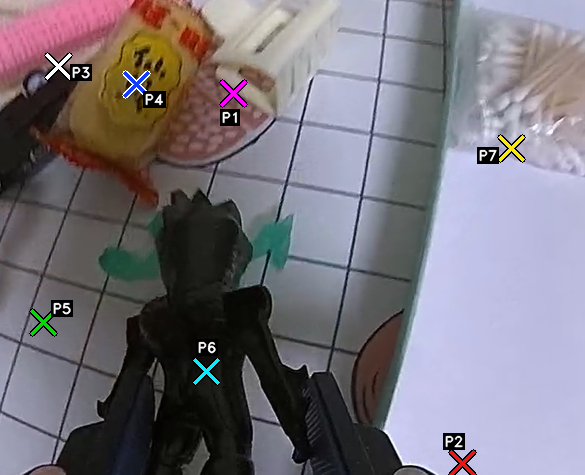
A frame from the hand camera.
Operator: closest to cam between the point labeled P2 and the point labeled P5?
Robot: The point labeled P2.
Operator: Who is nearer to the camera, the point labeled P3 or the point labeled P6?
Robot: The point labeled P6.
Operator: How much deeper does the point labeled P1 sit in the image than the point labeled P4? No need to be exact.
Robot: ~0.04 m.
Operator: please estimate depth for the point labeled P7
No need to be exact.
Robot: ~0.18 m.
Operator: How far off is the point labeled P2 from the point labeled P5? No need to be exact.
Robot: ~0.16 m.
